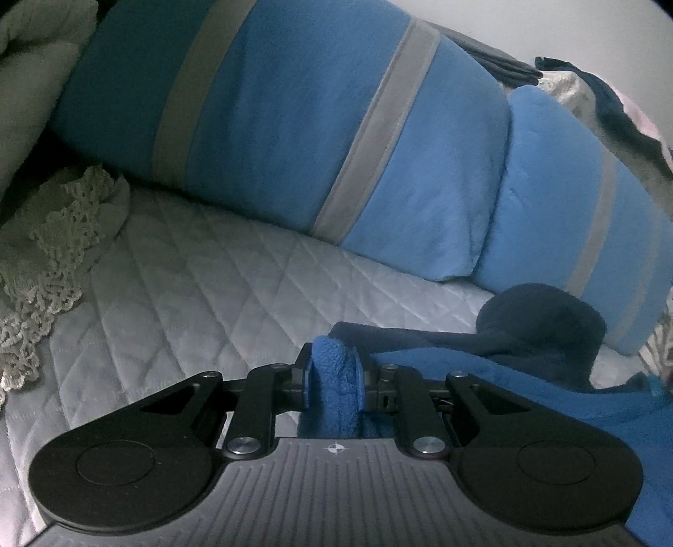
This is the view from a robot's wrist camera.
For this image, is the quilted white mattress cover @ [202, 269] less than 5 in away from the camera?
no
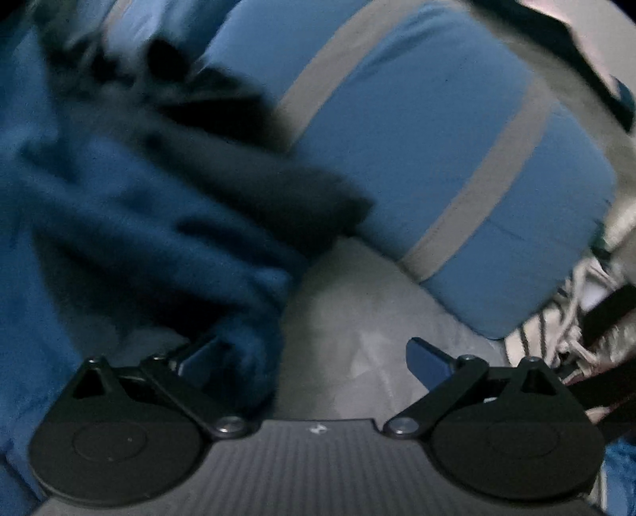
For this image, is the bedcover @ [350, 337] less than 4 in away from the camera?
no
